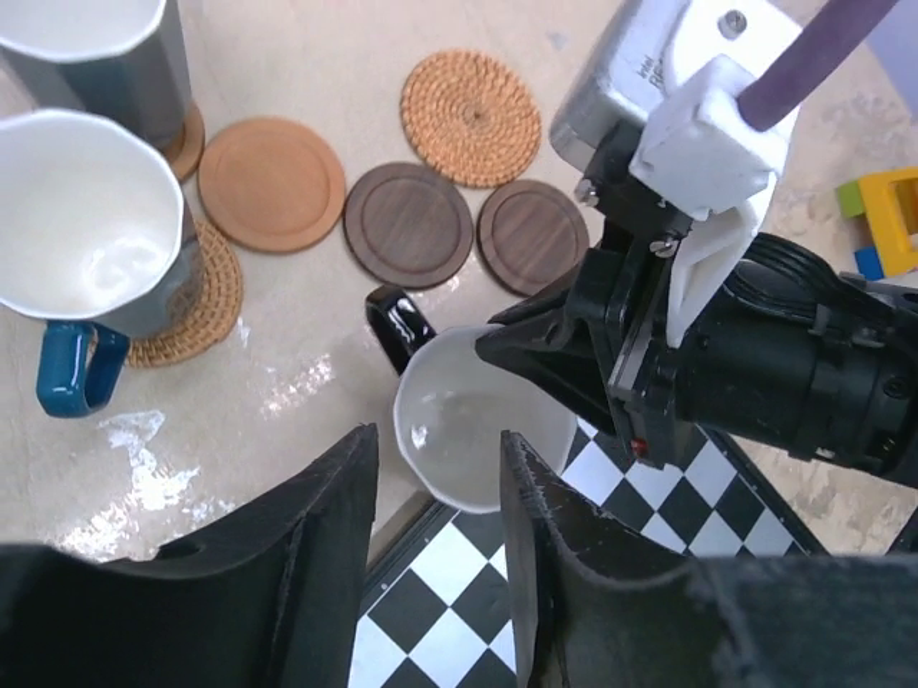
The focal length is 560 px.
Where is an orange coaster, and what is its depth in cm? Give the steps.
Location: (273, 187)
Edge pixels: (198, 184), (344, 184)
Span in the image = 344 - 198 = 146 px
Physical span: about 8.9 cm
Distance from the camera = focal length * physical span / span in the image = 560 * 8.9 / 146 = 34.1 cm
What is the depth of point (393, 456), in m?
0.359
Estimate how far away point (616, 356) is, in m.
0.165
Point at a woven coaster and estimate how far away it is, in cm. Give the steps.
Location: (469, 113)
Edge pixels: (409, 77), (532, 159)
Span in the image = sqrt((532 - 409)^2 + (159 - 77)^2) = 148 px
Physical span: about 10.6 cm
Distance from the camera = focal length * physical span / span in the image = 560 * 10.6 / 148 = 40.1 cm
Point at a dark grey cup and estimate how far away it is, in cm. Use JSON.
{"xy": [138, 86], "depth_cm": 25.3}
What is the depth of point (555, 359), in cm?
22.8
